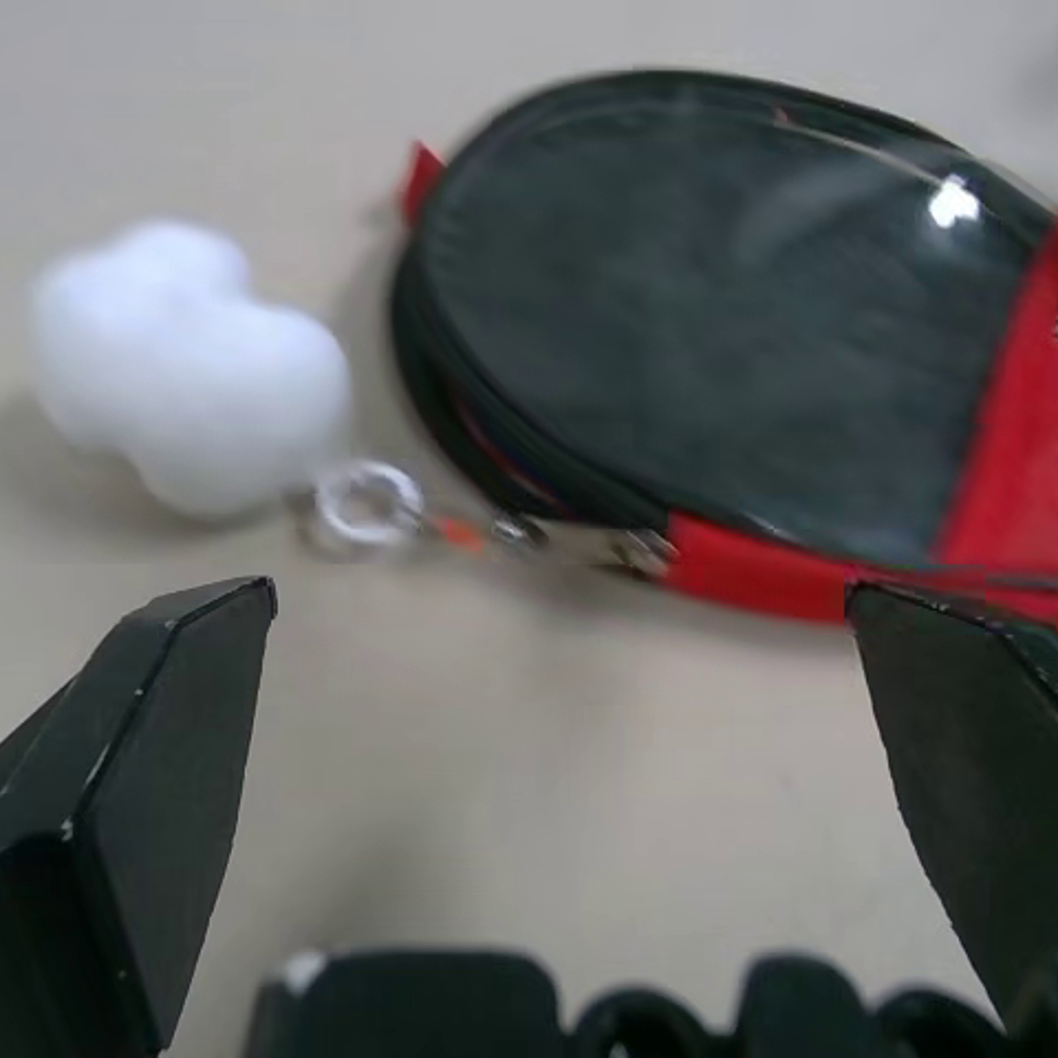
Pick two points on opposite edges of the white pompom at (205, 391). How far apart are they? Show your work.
Physical size ≈ 6.3 cm
Edge pixels: (63, 260), (303, 481)
Size in pixels = √((303 − 63)² + (481 − 260)²) = 326 px
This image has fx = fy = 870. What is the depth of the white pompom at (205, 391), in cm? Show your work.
Distance = focal length × physical size ÷ size in pixels = 870 × 6.3 ÷ 326 = 16.8 cm
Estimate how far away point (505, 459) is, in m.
0.191
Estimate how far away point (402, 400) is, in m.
0.208
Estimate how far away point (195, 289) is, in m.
0.170
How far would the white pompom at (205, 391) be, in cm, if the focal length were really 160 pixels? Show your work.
Distance = focal length × physical size ÷ size in pixels = 160 × 6.3 ÷ 326 = 3.1 cm
